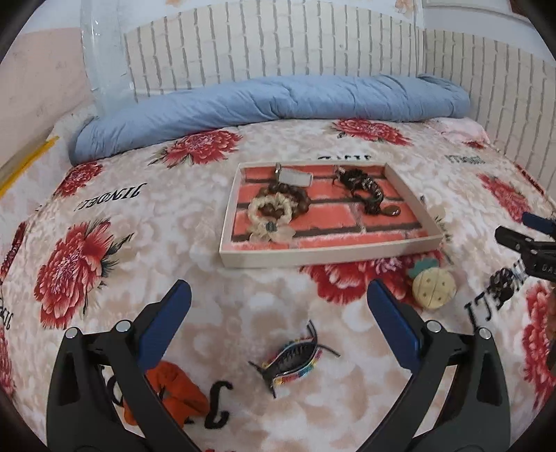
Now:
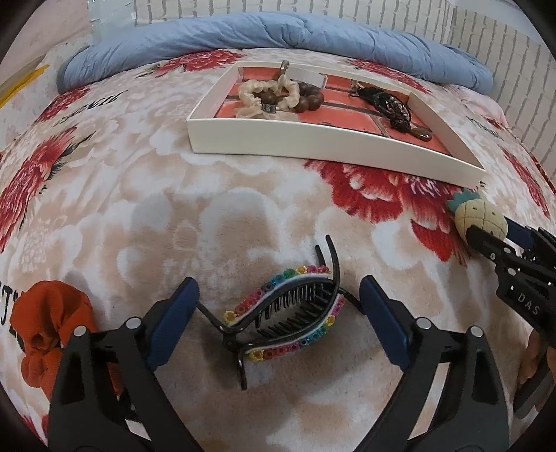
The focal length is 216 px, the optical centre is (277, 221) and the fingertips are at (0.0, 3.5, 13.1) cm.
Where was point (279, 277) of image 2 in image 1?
[286, 344]
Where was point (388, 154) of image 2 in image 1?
[355, 254]
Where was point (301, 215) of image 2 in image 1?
[299, 307]
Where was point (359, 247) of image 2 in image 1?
[333, 321]
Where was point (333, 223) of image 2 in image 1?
[318, 309]
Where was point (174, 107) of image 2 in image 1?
[199, 220]
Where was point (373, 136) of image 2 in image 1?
[345, 245]
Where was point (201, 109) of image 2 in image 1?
[225, 235]
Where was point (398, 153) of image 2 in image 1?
[362, 252]
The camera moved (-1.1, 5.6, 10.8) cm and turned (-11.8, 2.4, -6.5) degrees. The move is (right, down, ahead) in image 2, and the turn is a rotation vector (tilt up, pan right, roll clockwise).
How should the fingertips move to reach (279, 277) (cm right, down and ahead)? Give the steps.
In image 1: (286, 344)
Lens distortion: too large to triangulate
Depth by eye ≈ 10.2 cm
Right of the camera = (x - centre x) × depth / focal length = (279 - 277) × 10.2 / 216 = 0.1 cm
Down from the camera = (y - centre y) × depth / focal length = (277 - 221) × 10.2 / 216 = 2.6 cm
From the fingertips = (right, down, depth) - fingertips = (0.1, 2.6, 10.2) - (0.0, 3.5, 13.1) = (0.1, -0.9, -2.9) cm
If I closed now, would that point be between the fingertips? maybe
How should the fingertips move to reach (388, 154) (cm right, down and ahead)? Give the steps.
In image 1: (355, 254)
Lens distortion: too large to triangulate
Depth by eye ≈ 16.6 cm
Right of the camera ≈ 9.8 cm
Down from the camera ≈ -6.0 cm
From the fingertips = (right, down, depth) - fingertips = (9.8, -6.0, 16.6) - (0.0, 3.5, 13.1) = (9.8, -9.5, 3.5) cm
If I closed now, would that point be between the fingertips? no
